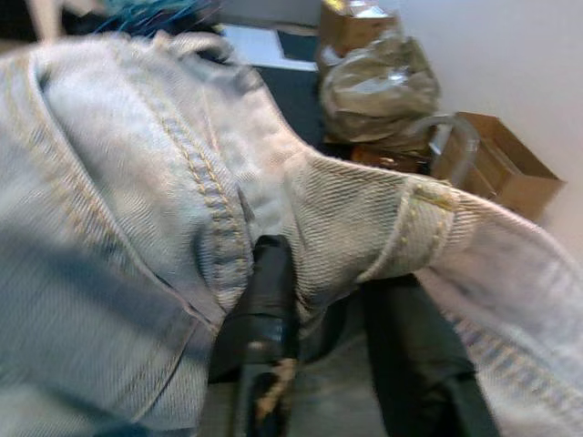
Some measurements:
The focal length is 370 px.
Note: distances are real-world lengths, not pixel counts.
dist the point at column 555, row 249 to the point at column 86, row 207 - 4in
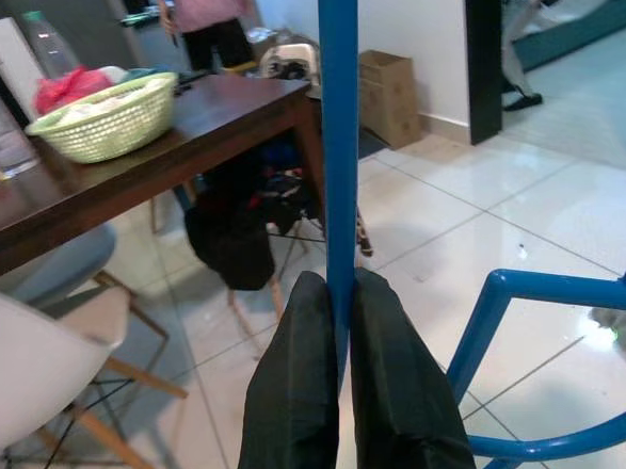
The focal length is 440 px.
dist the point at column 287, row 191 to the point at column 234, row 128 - 9in
